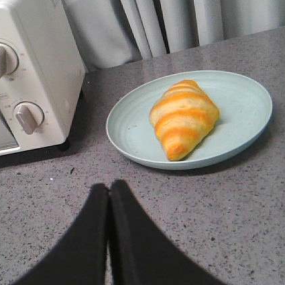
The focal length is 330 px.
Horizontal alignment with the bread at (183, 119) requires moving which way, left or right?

From what I can see, right.

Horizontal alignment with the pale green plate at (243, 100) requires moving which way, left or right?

From what I can see, right.

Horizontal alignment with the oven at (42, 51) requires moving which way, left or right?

From what I can see, left.

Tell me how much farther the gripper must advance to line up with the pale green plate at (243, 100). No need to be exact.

30 cm from the fingertips.

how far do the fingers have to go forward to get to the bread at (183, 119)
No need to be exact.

Something like 24 cm.

